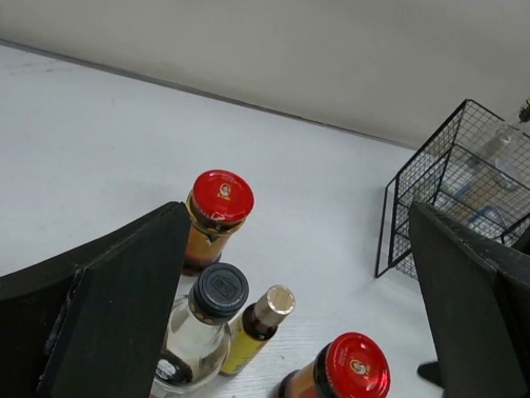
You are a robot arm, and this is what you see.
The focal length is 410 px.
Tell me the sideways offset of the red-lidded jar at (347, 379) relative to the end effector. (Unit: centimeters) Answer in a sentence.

The off-center distance of the red-lidded jar at (347, 379) from the gripper centerline is 3.5 centimeters to the right.

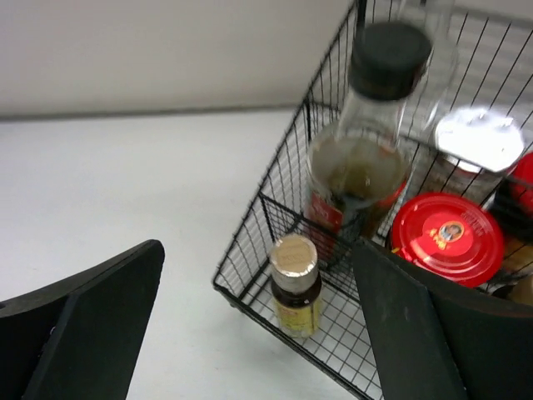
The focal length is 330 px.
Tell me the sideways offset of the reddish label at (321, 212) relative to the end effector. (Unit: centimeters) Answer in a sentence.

The off-center distance of the reddish label at (321, 212) from the gripper centerline is 4.1 centimeters to the right.

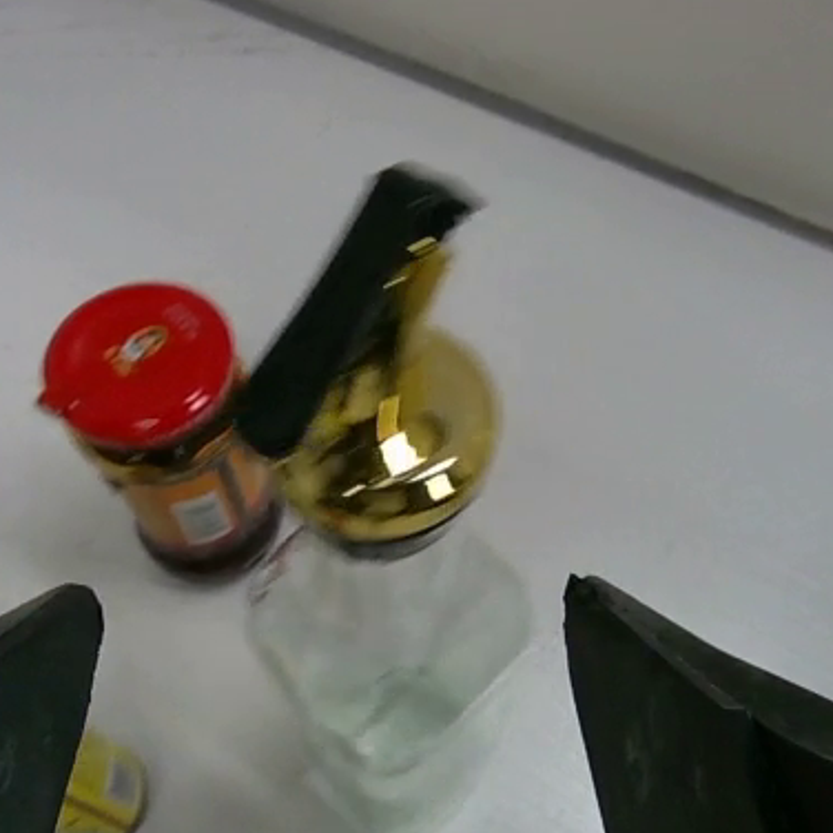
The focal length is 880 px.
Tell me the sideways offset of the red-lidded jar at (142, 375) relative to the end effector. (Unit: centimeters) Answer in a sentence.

The off-center distance of the red-lidded jar at (142, 375) from the gripper centerline is 6.5 centimeters to the left.

